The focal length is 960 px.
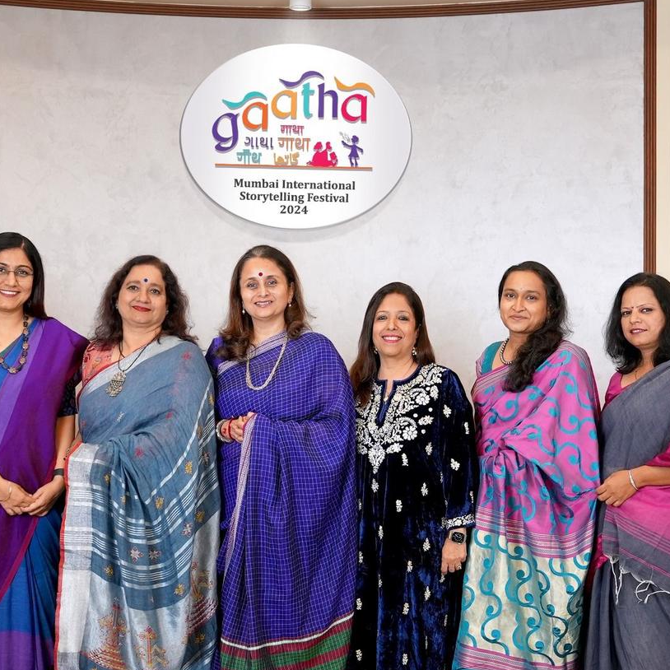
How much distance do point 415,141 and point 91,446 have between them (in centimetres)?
222

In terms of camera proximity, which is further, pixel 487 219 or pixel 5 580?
pixel 487 219

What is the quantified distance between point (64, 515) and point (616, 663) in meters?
1.63

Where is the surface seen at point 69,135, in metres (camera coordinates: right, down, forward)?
(-1.15, -0.86, 4.17)

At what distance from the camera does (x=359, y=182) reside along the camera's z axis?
428 centimetres

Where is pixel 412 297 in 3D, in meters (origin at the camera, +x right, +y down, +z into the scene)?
(0.24, -0.11, 3.02)

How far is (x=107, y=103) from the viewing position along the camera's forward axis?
420 centimetres

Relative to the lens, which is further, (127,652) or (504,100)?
(504,100)

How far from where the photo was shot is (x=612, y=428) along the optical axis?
2.90 metres

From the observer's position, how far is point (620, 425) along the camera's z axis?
2.88 meters

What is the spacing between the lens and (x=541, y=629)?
279 centimetres

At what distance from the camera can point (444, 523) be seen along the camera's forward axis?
2881mm

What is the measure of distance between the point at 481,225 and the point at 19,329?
2152 mm

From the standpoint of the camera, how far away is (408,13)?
431 cm

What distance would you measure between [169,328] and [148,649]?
3.23ft

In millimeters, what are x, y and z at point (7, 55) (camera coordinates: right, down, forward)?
(-1405, -1199, 4143)

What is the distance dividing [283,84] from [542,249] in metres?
1.34

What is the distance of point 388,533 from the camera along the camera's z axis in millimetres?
2896

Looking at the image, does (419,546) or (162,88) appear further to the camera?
(162,88)

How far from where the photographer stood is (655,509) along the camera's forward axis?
2.77 m

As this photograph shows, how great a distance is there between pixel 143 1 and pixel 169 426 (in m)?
2.26
